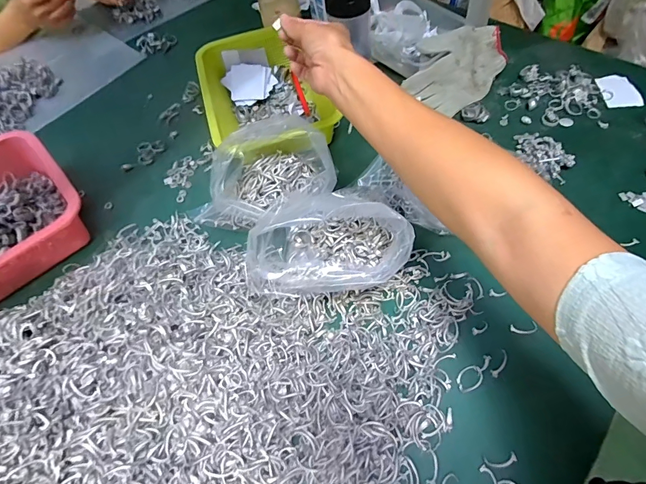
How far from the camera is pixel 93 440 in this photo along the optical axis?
0.381 m

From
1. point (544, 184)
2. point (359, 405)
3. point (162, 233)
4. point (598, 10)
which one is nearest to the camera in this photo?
point (544, 184)

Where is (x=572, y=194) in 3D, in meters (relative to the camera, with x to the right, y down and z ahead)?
(0.353, -0.067, 0.500)

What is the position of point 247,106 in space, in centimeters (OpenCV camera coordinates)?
(-12.3, -22.6, 64.7)

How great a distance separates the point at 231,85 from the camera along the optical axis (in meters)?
0.661

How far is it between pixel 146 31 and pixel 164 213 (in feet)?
1.557

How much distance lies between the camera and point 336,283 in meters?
0.391

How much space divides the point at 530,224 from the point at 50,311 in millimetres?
503

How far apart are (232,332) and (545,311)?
0.326 m

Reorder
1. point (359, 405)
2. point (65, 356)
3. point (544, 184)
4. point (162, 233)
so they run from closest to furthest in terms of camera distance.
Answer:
point (544, 184)
point (359, 405)
point (65, 356)
point (162, 233)

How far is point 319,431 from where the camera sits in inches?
15.33

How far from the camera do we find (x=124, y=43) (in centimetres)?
81.2

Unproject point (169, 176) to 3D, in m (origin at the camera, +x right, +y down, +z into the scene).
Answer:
(-0.236, -0.102, 0.618)

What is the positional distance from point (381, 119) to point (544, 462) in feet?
1.179

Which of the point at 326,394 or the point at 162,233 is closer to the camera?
the point at 326,394

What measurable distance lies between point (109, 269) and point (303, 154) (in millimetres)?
285

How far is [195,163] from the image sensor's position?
2.048 feet

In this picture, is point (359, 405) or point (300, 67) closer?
point (359, 405)

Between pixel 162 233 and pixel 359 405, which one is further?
pixel 162 233

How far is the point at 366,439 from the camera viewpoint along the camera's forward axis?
37.8cm

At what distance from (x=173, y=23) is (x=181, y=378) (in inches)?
28.64

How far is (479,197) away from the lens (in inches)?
10.78

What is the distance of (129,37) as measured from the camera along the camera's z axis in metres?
0.819
